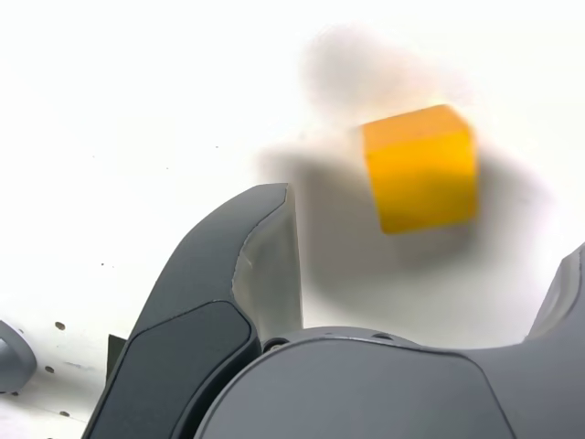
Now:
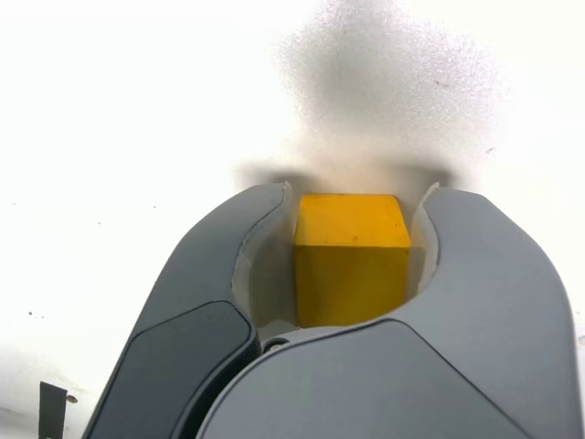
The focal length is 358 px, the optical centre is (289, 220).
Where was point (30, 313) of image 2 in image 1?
[102, 263]
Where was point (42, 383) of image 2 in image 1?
[110, 336]
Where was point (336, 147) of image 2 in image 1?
[381, 73]
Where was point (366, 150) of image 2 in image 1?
[408, 73]
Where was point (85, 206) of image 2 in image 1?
[156, 151]
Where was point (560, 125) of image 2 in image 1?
out of view
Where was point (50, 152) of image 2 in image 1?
[127, 102]
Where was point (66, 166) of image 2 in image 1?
[140, 115]
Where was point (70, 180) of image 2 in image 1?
[144, 127]
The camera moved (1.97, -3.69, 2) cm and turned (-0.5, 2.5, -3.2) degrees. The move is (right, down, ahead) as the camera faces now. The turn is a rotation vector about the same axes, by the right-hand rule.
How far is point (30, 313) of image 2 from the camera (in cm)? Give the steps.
Same point in image 1: (102, 263)
Lens distortion: small
With the camera's turn undone = (102, 263) rotated by (0.5, -2.5, 3.2) degrees = (80, 250)
Parallax in y = 250 - 313 = -63 px
Pixels from centre = 250 - 220 = 30 px
Depth = (focal length * move down - pixels from centre * move ahead) / parallax = (358 * (-3.69) - 30 * 2) / (-63) = (-1321.02 - 60) / (-63) = -1381.02 / (-63) = 21.9 cm
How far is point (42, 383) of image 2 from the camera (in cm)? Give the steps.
Same point in image 1: (110, 336)
Lens distortion: small
With the camera's turn undone = (110, 336) rotated by (0.5, -2.5, 3.2) degrees = (84, 324)
Parallax in y = 324 - 383 = -59 px
Pixels from centre = 324 - 220 = 104 px
Depth = (focal length * move down - pixels from centre * move ahead) / parallax = (358 * (-3.69) - 104 * 2) / (-59) = (-1321.02 - 208) / (-59) = -1529.02 / (-59) = 25.9 cm
